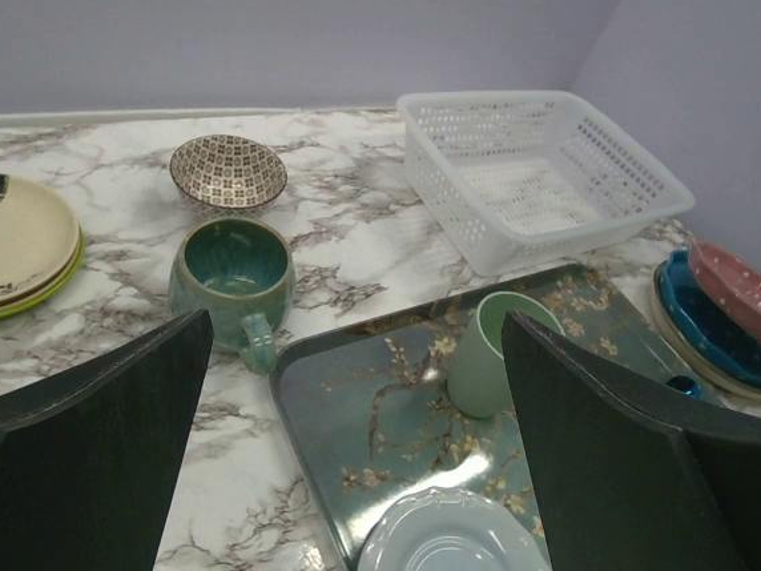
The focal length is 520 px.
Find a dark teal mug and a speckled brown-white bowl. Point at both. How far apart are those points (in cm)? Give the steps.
Dark teal mug: at (230, 276), depth ≈ 49.7 cm
Speckled brown-white bowl: at (225, 172), depth ≈ 58.3 cm
Difference in the image plane ≈ 11.7 cm
Depth difference = 58.3 - 49.7 = 8.6 cm
Total distance = sqrt(difference in the image plane^2 + depth difference^2) = sqrt(11.7^2 + 8.6^2) = 14.5 cm
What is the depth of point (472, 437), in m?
0.461
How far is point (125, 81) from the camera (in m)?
0.632
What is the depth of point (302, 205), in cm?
61.7
